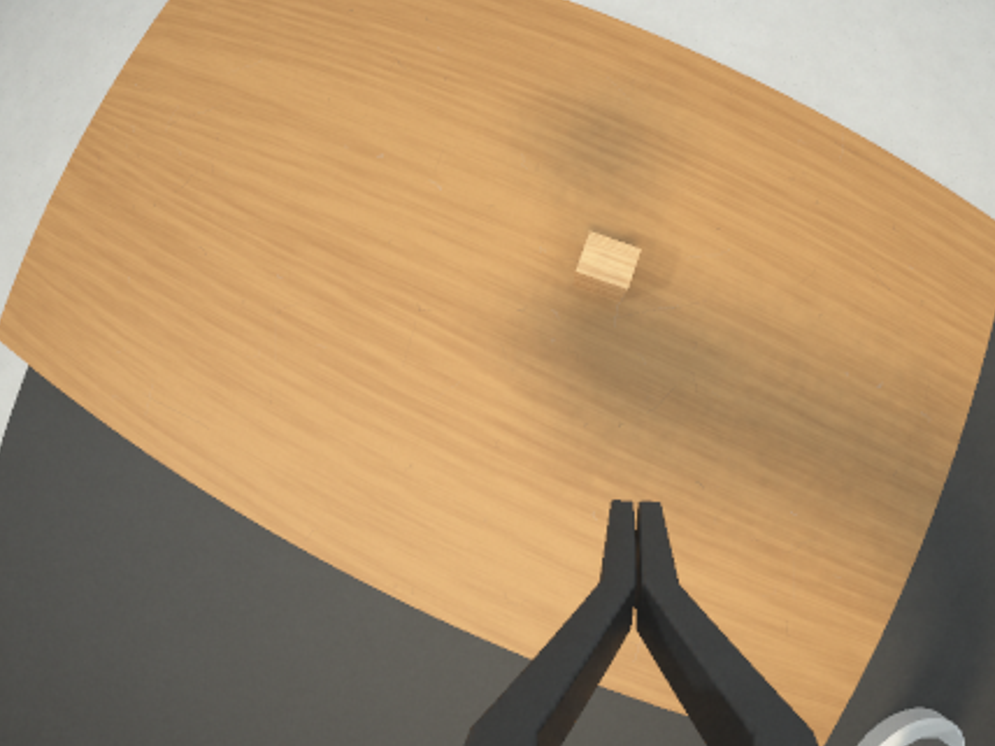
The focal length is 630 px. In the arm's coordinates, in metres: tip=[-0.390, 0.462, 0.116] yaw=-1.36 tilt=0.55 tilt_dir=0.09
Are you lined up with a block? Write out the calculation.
Block: pixel (605, 266)
Where the gripper would land: (580, 463)
Error right in the image ≈ 0.005 m
Error up in the image ≈ 0.102 m
Image right, in the arm's axes = (cos(yaw), sin(yaw)) = (cos(-1.36), sin(-1.36)) = (0.209, -0.978)
Image up, in the arm's axes = (-sin(yaw), cos(yaw)) = (0.978, 0.209)
Move = error right · image right + error up · image up = 0.005 · (0.209, -0.978) + 0.102 · (0.978, 0.209) = (0.101, 0.016) m
New position = tip + move = (-0.390, 0.462) + (0.101, 0.016) = (-0.289, 0.478) m
Distance to move = √(0.101² + 0.016²) = 0.102 m
Lined up (within 0.02 m)? 0.102 ≥ 0.02, so no
